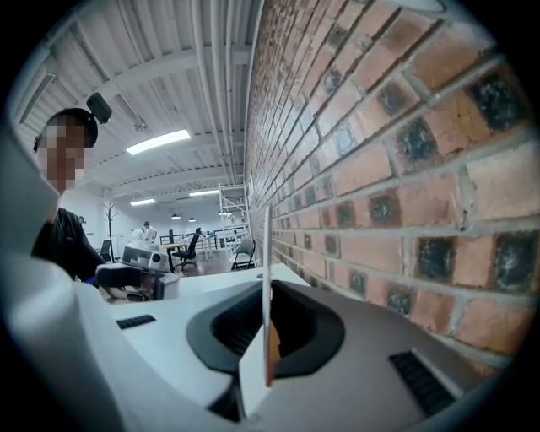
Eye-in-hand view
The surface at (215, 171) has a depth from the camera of 12.5 ft.
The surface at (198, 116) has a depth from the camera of 5.9 ft.
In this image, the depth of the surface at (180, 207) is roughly 14.5 ft.
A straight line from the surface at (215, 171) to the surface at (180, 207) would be 7.2 ft long.
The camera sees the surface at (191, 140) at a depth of 7.3 ft.
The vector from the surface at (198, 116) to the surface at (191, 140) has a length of 1.9 ft.
